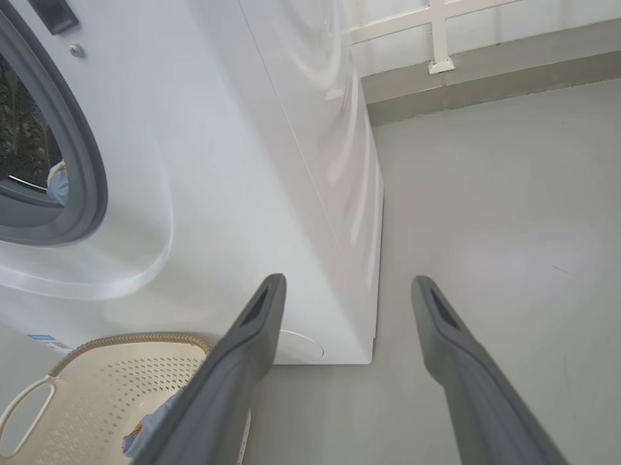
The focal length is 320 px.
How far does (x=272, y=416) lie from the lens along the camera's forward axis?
1.434ft

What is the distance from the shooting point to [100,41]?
0.195m

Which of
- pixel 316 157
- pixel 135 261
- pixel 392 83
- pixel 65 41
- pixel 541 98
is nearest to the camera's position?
pixel 65 41

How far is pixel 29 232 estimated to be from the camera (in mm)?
363

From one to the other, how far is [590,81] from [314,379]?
0.931 meters

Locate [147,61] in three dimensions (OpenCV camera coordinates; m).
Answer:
(-0.092, -0.097, 0.187)

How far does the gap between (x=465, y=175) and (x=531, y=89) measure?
1.166ft

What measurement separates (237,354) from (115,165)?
0.838 ft

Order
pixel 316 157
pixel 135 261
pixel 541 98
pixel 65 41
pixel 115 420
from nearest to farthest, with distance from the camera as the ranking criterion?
pixel 65 41 < pixel 316 157 < pixel 135 261 < pixel 115 420 < pixel 541 98

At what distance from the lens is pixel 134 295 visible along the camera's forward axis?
15.16 inches

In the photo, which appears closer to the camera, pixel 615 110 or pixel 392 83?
pixel 615 110

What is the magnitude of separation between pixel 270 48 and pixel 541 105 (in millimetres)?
789

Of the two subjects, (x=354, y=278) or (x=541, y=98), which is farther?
(x=541, y=98)

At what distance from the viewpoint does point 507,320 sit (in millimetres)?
408

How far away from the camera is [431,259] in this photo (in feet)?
1.725

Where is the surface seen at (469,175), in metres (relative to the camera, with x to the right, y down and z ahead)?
(0.331, -0.117, 0.640)

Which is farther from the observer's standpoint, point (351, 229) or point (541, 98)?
point (541, 98)

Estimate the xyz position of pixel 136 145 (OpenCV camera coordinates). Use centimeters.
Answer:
(-12.8, -6.4, 24.6)

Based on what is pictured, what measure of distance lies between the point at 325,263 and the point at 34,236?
321mm

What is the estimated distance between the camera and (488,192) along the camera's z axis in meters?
0.585

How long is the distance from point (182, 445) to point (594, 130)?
855mm

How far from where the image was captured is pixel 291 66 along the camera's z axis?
0.852 feet

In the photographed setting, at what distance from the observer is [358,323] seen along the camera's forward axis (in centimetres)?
37.1
